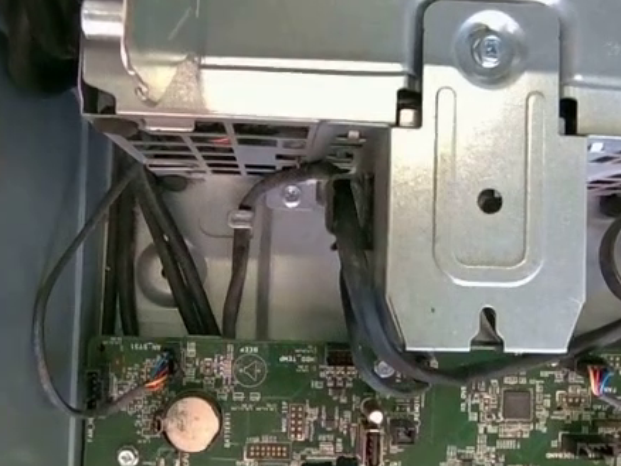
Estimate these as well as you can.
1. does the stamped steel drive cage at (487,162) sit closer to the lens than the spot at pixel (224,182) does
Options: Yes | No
Yes
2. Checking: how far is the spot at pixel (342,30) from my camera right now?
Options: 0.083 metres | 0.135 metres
0.135 metres
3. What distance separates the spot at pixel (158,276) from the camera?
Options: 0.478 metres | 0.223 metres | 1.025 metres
0.223 metres
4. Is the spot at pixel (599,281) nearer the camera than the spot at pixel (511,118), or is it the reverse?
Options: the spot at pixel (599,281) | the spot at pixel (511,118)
the spot at pixel (511,118)
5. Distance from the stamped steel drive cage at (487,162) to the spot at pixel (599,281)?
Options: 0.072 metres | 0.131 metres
0.131 metres
